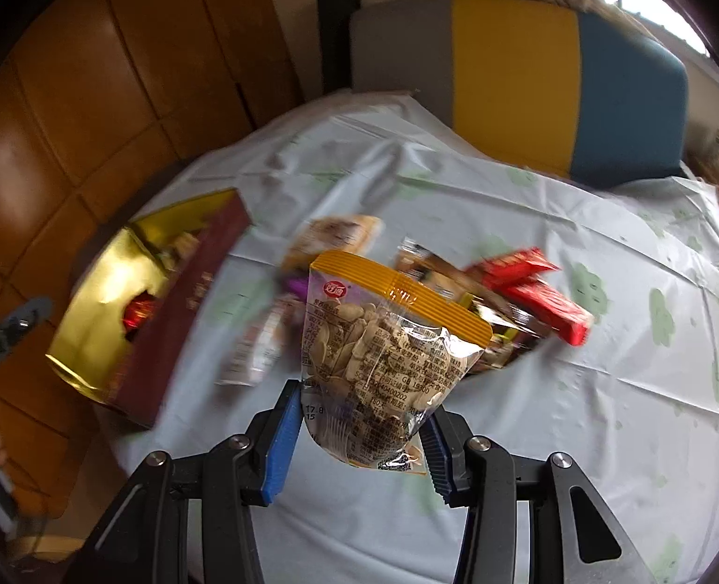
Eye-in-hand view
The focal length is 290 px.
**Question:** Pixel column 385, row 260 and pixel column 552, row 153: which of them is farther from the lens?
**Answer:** pixel column 552, row 153

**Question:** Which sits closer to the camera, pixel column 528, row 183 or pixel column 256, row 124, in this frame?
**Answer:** pixel column 528, row 183

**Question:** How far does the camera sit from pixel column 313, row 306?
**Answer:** roughly 11.3 centimetres

